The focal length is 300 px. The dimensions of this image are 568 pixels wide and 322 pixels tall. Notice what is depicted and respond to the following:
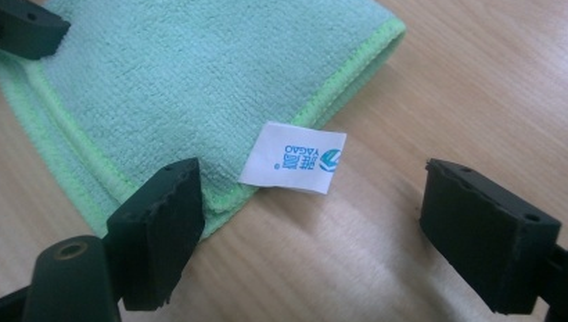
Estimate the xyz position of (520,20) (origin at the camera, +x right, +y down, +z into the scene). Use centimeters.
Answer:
(11.2, -6.7, 14.0)

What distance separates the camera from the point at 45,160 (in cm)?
11.3

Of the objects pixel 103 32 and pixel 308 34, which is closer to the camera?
pixel 308 34

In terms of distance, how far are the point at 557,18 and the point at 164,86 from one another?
0.179m

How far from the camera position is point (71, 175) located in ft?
0.354

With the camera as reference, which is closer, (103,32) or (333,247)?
(333,247)

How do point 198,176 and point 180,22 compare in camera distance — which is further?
point 180,22

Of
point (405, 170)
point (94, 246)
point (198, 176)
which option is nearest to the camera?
point (94, 246)

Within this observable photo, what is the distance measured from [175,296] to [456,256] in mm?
81

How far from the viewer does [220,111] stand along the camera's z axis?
95 millimetres

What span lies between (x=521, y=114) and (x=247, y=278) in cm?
12.3

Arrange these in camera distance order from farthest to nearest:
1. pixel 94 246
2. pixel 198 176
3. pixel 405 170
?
pixel 405 170, pixel 198 176, pixel 94 246

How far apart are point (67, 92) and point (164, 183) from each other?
77mm

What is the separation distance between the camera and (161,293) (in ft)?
0.212

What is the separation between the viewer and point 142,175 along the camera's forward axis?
93mm

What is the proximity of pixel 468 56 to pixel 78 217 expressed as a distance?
169mm

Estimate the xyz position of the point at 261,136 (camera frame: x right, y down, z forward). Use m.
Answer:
(-0.007, -0.007, 0.091)

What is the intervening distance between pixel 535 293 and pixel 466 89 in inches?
3.47

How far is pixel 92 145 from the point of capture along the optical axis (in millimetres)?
101

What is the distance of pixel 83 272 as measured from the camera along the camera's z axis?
0.177 ft

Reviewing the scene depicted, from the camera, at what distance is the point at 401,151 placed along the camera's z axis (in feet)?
0.369

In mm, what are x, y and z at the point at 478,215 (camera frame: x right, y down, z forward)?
(44, 12, 67)

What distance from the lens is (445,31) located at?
0.454 feet
